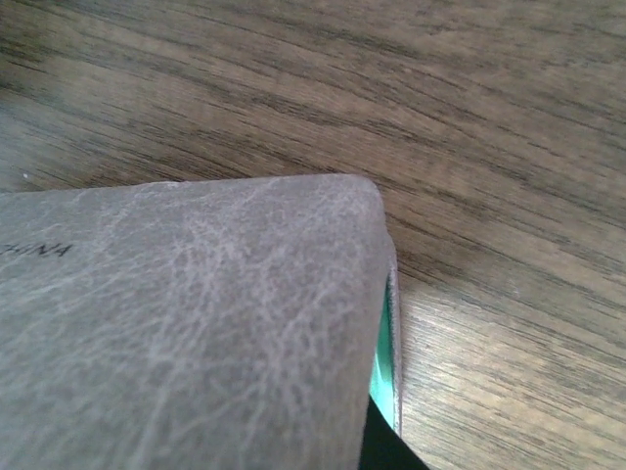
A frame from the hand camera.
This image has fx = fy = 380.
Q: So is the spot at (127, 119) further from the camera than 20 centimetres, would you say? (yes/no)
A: No
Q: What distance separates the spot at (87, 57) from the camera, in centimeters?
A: Approximately 10.5 centimetres
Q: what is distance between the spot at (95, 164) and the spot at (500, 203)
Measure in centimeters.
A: Approximately 11.6 centimetres
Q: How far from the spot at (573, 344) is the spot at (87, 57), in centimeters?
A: Approximately 15.1 centimetres
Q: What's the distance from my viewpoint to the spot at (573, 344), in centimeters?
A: Approximately 9.7 centimetres
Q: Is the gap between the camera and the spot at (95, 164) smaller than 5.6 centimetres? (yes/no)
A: No
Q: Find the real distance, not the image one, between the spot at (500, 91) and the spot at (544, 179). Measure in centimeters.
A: Approximately 2.2 centimetres
